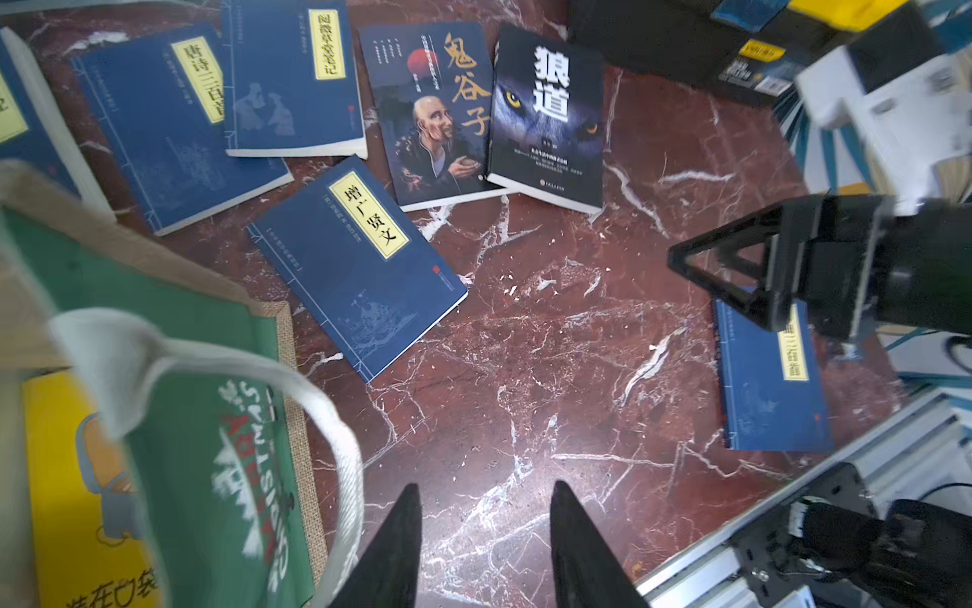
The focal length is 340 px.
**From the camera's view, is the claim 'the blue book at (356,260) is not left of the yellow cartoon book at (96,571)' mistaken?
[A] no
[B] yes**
A

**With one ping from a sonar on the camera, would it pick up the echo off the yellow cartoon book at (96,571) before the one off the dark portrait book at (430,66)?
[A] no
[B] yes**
B

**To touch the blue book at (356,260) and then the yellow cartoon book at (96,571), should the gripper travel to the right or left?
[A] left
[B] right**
A

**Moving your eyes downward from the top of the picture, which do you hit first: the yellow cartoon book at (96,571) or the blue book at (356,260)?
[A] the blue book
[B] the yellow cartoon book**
A

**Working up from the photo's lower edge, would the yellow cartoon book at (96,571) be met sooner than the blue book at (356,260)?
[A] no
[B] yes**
B

